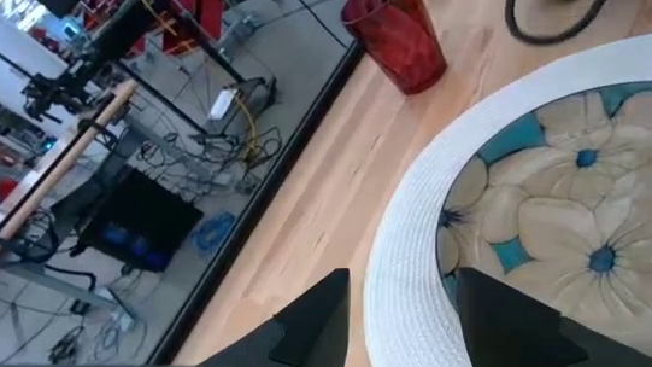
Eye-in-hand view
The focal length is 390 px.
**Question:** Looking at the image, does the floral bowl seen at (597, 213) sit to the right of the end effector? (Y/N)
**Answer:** Y

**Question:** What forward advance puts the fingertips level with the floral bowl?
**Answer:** roughly 150 mm

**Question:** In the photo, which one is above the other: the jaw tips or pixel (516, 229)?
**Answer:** pixel (516, 229)

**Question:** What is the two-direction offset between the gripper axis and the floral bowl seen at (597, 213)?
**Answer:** right: 143 mm; down: 29 mm

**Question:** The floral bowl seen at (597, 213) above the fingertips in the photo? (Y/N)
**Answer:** Y

